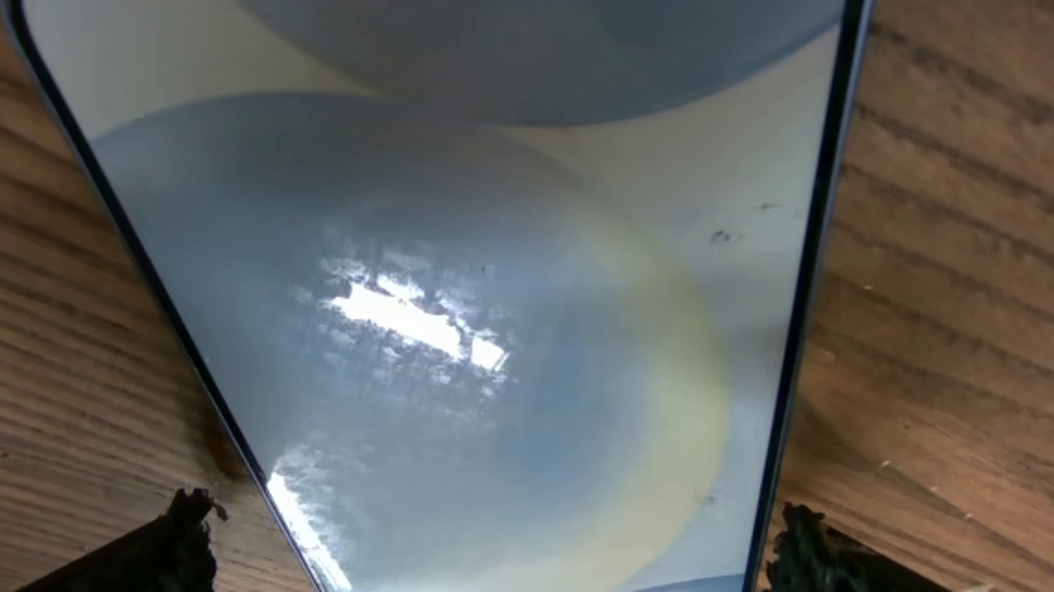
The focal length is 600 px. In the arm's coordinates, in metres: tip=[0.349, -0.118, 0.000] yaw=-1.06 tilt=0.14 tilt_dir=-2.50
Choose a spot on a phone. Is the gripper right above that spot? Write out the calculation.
Phone: at (467, 203)
Spot straight below the gripper: (493, 510)
Error right in the image ≈ -0.003 m
Error up in the image ≈ 0.056 m
Image right, in the arm's axes = (cos(yaw), sin(yaw)) = (cos(-1.06), sin(-1.06)) = (0.489, -0.872)
Image up, in the arm's axes = (-sin(yaw), cos(yaw)) = (0.872, 0.489)
Move = error right × image right + error up × image up = -0.003 × (0.489, -0.872) + 0.056 × (0.872, 0.489) = (0.047, 0.030) m
New position = tip + move = (0.349, -0.118) + (0.047, 0.030) = (0.396, -0.088) m
Distance to move = √(0.047² + 0.030²) = 0.056 m
Lined up (within 0.02 m)? 0.056 ≥ 0.02, so no
